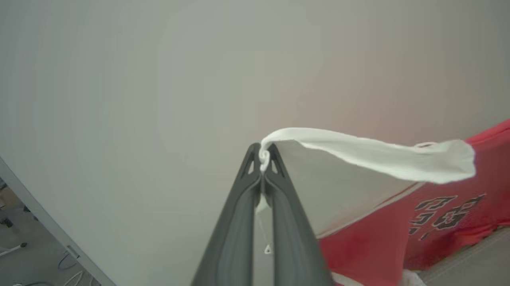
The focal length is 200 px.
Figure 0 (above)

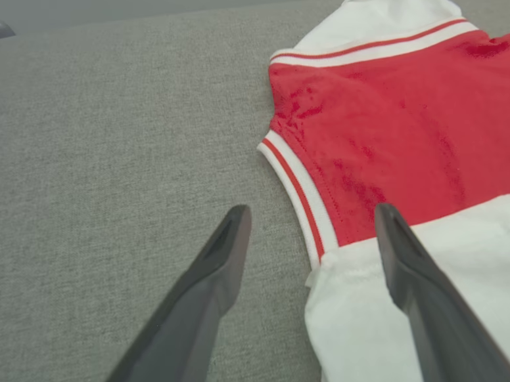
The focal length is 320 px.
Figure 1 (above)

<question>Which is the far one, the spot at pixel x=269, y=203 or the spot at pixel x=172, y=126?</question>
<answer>the spot at pixel x=172, y=126</answer>
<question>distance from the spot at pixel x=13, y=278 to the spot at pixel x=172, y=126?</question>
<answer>0.111 m</answer>
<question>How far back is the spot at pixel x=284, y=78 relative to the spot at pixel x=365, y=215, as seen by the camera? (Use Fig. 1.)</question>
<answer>0.042 m</answer>
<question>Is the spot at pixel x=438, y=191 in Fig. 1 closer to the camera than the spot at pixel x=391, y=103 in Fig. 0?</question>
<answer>yes</answer>
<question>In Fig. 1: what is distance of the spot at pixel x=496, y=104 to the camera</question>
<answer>0.194 m</answer>
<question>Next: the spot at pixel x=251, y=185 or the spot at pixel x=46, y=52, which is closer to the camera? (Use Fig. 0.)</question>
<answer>the spot at pixel x=251, y=185</answer>
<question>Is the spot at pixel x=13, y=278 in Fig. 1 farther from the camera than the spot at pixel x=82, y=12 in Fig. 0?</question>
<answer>no</answer>
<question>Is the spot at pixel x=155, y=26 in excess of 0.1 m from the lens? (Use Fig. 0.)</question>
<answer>yes</answer>
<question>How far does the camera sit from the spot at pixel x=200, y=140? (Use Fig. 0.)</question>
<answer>0.306 m</answer>
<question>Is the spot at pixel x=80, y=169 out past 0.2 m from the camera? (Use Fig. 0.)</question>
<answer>yes</answer>
